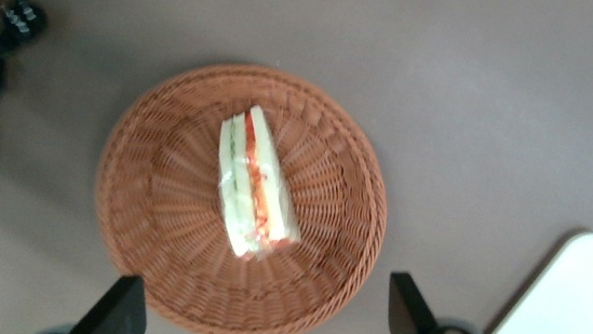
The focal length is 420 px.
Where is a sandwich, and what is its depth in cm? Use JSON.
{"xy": [255, 185], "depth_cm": 37.7}
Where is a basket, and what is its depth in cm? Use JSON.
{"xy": [328, 255], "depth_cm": 47.3}
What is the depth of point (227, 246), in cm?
47.3
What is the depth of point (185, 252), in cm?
47.8
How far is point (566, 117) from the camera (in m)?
0.452
